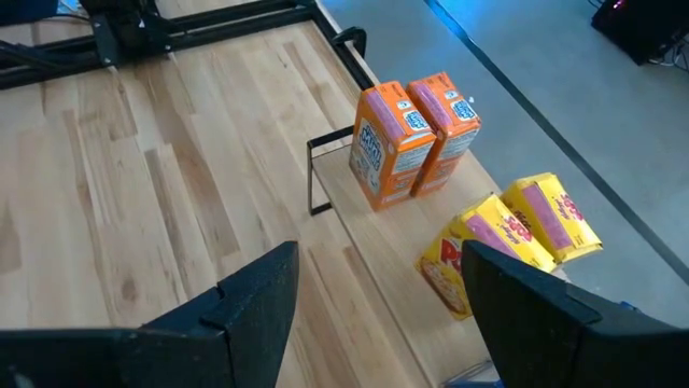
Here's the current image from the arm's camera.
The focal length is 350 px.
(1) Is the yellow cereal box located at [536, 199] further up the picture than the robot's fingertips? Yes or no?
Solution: yes
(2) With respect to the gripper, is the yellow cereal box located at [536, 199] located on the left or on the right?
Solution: right
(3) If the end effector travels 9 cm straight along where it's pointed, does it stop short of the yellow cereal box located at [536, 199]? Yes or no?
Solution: yes
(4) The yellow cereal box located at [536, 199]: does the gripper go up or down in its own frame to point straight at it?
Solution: down
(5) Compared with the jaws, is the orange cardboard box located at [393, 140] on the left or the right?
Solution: right
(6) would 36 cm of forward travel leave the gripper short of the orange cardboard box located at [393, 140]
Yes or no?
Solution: no
